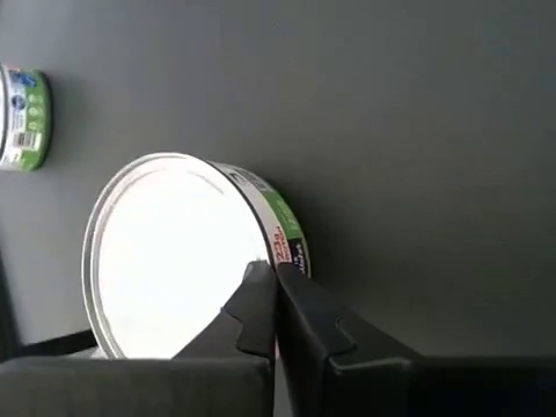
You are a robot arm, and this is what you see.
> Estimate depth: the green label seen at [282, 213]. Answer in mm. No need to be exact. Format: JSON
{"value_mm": 125}
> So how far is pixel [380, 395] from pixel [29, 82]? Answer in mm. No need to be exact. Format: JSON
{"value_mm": 315}
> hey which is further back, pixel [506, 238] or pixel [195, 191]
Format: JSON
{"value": "pixel [195, 191]"}
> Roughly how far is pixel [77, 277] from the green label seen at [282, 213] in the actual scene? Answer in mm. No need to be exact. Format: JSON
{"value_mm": 197}
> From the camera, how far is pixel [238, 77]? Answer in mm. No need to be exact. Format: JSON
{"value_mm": 151}
